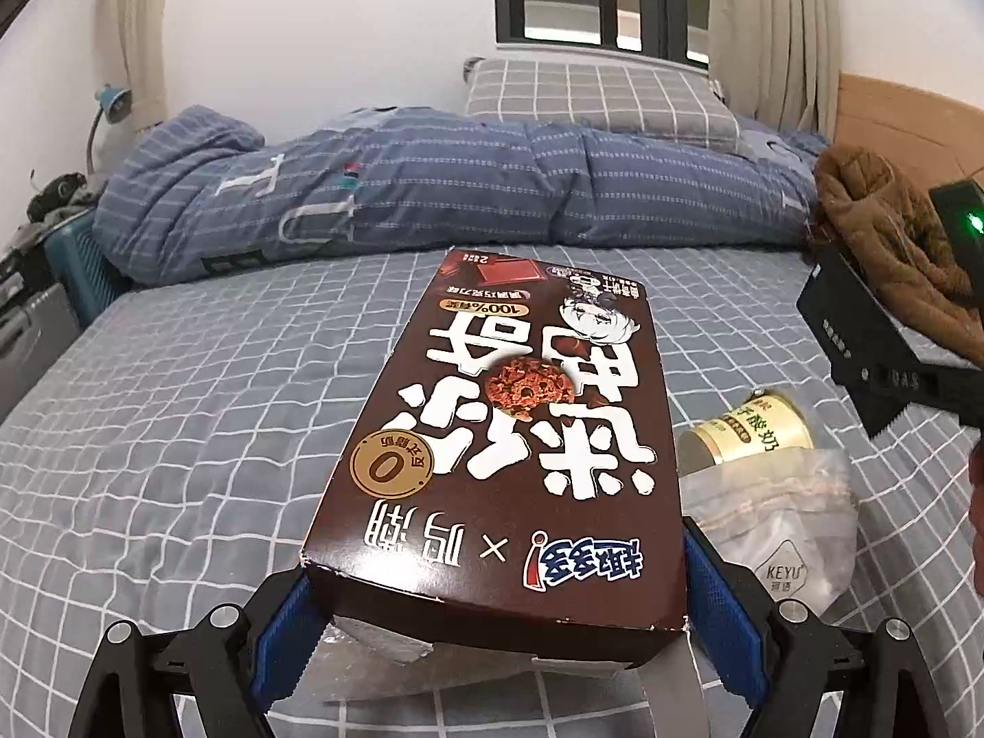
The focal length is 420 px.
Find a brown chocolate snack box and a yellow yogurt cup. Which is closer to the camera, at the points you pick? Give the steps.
Brown chocolate snack box: at (511, 414), depth ≈ 11.7 cm
Yellow yogurt cup: at (758, 428), depth ≈ 19.7 cm
Depths: 11.7 < 19.7
Answer: brown chocolate snack box
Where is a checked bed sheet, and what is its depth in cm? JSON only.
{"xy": [167, 449], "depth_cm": 28.5}
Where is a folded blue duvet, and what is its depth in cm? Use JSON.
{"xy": [442, 181], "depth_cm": 59.0}
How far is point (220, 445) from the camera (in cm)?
29.1
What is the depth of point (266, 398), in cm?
34.4
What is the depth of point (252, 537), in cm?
22.5
